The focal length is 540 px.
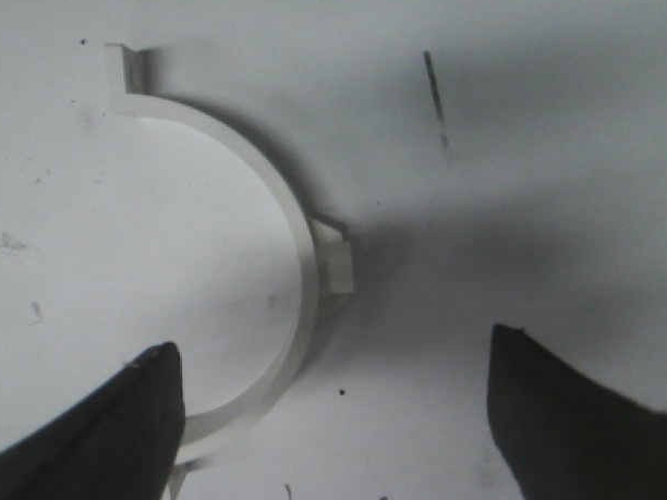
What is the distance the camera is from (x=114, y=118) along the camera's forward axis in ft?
0.622

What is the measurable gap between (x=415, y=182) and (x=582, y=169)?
6.3 centimetres

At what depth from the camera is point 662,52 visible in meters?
0.199

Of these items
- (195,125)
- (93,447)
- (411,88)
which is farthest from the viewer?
(411,88)

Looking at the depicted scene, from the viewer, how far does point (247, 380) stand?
204mm

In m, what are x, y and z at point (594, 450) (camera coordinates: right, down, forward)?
(0.037, 0.028, 0.078)

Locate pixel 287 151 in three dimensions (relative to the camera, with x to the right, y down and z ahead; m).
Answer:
(-0.017, -0.036, 0.194)

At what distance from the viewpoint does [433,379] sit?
0.683 feet

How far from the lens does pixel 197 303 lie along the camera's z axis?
199 mm

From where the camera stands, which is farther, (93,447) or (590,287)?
(590,287)

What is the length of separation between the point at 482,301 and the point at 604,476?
0.434ft

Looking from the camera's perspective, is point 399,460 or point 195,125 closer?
point 195,125

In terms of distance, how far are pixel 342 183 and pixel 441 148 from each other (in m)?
0.039

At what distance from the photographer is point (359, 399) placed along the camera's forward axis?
20.7cm

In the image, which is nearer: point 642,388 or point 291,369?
point 291,369

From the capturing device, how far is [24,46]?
18.6 centimetres

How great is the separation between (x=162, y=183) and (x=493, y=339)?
0.435 feet

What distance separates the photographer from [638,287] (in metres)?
0.208

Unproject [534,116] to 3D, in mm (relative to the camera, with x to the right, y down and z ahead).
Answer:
(74, -50, 198)

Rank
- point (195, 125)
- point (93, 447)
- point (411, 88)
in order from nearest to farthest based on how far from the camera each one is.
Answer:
point (93, 447) → point (195, 125) → point (411, 88)

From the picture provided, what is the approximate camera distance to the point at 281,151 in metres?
0.194

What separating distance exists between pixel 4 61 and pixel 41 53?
0.043 ft

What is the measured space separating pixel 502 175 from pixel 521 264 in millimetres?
34
